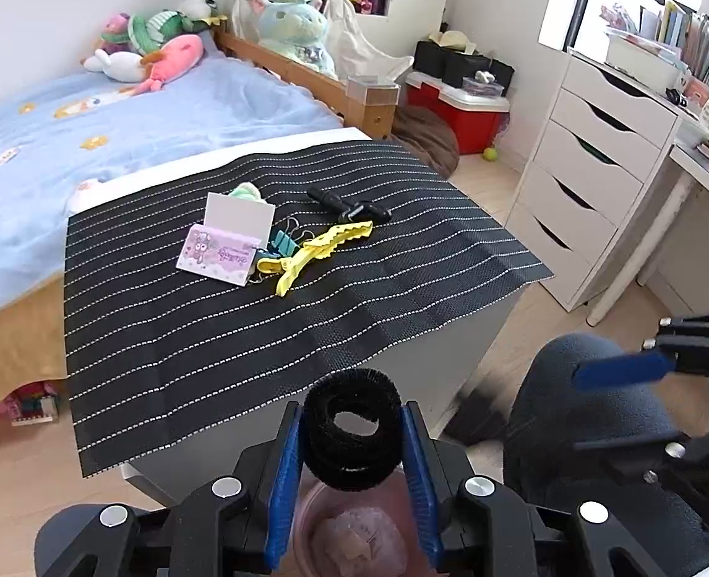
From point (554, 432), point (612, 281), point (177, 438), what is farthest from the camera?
point (612, 281)

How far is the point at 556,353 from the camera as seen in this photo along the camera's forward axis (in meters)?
0.317

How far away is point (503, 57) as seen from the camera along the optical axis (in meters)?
1.448

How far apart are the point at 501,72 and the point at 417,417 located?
1.796 m

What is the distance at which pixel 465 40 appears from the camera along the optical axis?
4.745 ft

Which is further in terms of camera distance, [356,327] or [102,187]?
[102,187]

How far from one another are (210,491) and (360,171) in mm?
396

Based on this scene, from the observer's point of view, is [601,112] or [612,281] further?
[612,281]

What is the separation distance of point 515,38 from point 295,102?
137.0 cm

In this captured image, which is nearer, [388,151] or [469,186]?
[388,151]

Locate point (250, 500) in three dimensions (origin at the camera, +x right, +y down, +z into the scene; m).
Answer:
(-0.023, 0.046, 0.072)

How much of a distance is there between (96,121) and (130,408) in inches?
34.01

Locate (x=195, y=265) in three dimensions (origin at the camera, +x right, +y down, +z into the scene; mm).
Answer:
(-126, -20, 284)

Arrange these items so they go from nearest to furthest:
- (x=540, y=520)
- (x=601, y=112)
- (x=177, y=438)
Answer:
(x=540, y=520) < (x=177, y=438) < (x=601, y=112)

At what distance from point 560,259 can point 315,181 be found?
0.885 meters

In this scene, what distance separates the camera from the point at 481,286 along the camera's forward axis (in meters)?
0.316

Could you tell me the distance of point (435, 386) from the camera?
409 millimetres

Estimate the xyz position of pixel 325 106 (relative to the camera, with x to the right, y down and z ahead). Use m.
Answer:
(-0.051, -0.326, 0.626)

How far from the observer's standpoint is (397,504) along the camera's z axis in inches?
20.36

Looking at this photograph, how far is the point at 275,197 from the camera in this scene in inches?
14.27

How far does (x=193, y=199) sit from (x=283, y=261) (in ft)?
0.504

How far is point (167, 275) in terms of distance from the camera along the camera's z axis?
283 mm

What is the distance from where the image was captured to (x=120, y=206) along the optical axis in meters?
0.347
